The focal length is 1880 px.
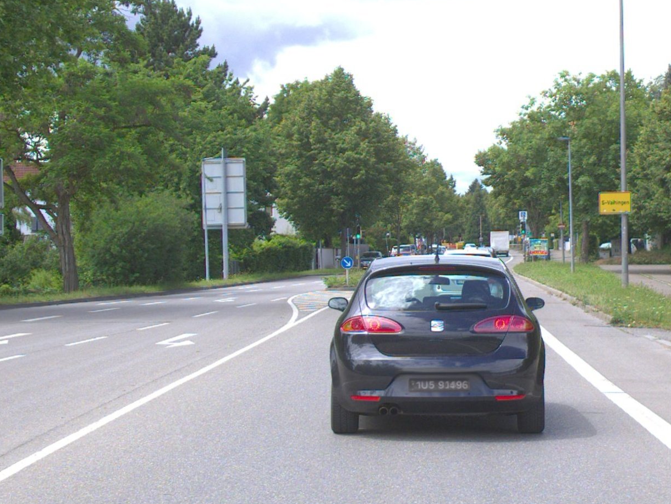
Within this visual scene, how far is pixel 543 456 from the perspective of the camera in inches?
548

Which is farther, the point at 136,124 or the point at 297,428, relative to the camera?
the point at 136,124

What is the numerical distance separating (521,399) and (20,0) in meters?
32.8

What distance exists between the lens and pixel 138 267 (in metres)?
73.1

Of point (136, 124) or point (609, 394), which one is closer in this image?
point (609, 394)

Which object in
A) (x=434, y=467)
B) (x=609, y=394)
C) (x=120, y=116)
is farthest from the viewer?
(x=120, y=116)

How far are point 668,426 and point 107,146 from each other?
172 ft

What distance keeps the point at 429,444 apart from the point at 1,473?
142 inches

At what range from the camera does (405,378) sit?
46.1 ft

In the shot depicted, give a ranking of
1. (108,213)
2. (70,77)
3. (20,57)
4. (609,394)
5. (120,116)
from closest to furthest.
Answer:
1. (609,394)
2. (20,57)
3. (70,77)
4. (120,116)
5. (108,213)

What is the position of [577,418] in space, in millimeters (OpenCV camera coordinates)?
(2206, 1510, 17090)

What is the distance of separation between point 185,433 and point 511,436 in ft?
8.94

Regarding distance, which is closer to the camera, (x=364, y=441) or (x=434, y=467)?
(x=434, y=467)

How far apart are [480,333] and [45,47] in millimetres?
37878

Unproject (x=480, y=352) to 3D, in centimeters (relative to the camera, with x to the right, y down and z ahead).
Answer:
(109, 75, 1417)

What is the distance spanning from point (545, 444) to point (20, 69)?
116 feet

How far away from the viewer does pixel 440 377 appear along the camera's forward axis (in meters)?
14.0

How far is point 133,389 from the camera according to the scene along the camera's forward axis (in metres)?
20.8

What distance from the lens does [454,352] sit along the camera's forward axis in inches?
554

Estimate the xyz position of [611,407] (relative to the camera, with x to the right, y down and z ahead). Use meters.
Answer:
(2.71, 1.52, 18.42)

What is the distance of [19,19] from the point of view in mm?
44247

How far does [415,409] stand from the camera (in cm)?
1403

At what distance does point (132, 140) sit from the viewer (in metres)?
62.0
